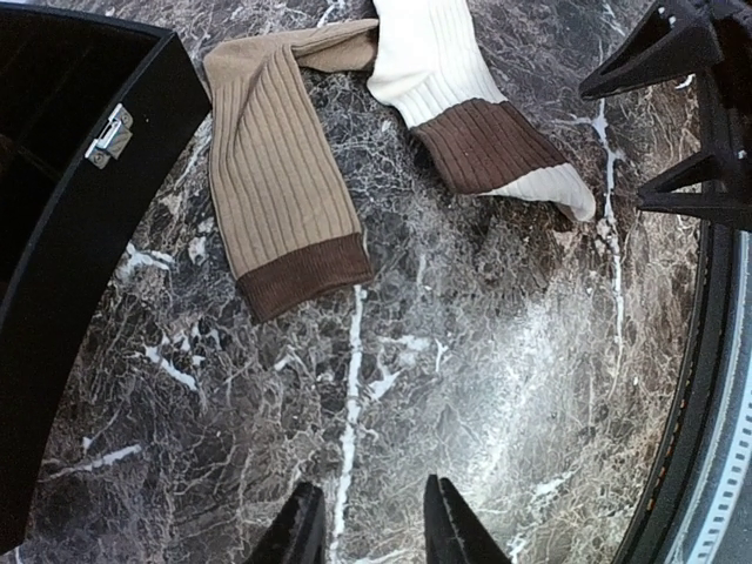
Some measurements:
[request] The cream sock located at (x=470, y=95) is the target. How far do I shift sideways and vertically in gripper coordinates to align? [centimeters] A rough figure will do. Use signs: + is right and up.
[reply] [6, 10]
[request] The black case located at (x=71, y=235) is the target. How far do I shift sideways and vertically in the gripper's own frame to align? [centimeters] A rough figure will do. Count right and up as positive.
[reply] [-15, 4]
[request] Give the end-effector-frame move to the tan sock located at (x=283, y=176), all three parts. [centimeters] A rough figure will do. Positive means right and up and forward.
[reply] [-5, 5, 17]
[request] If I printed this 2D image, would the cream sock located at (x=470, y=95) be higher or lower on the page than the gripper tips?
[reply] higher
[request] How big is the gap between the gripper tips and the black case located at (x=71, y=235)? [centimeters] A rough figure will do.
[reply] 18
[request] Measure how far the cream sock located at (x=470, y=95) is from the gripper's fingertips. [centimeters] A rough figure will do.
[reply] 23
